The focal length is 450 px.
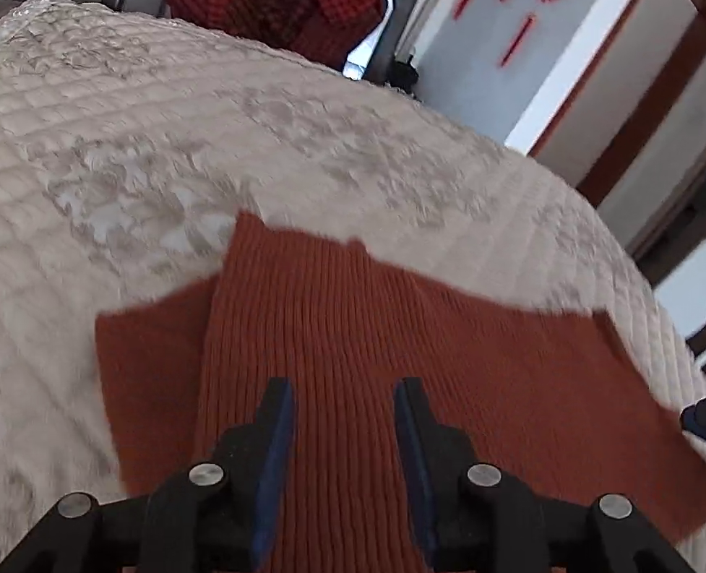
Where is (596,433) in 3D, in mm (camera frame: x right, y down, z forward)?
(138, 83, 216)

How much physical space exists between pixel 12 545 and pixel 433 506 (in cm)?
12.4

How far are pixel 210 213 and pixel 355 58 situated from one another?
2.103 ft

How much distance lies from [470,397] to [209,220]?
15.7 cm

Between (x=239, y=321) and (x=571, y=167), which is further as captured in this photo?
(x=571, y=167)

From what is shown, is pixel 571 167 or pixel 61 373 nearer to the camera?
pixel 61 373

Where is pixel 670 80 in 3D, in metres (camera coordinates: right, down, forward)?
(1.920, -1.214, 1.969)

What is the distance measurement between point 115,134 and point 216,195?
0.083 meters

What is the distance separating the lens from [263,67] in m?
0.413

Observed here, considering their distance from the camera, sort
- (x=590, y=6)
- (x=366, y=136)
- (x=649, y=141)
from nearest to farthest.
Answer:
1. (x=366, y=136)
2. (x=590, y=6)
3. (x=649, y=141)

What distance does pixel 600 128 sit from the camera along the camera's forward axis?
7.427 feet

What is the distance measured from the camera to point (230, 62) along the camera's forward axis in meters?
0.389

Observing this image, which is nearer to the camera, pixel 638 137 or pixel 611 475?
pixel 611 475

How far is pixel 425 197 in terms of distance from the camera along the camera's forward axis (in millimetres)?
351

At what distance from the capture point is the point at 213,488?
7.1cm

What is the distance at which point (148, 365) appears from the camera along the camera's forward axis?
0.142 m

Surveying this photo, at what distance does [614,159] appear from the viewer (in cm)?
238.9

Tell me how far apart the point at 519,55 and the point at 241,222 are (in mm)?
2390

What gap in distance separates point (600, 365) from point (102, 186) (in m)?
0.329

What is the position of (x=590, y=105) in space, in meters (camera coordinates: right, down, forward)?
(1.322, -0.989, 2.072)

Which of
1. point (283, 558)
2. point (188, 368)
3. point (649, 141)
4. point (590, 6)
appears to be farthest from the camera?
point (649, 141)

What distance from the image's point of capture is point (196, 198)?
0.761ft

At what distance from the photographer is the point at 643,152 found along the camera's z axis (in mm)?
2242
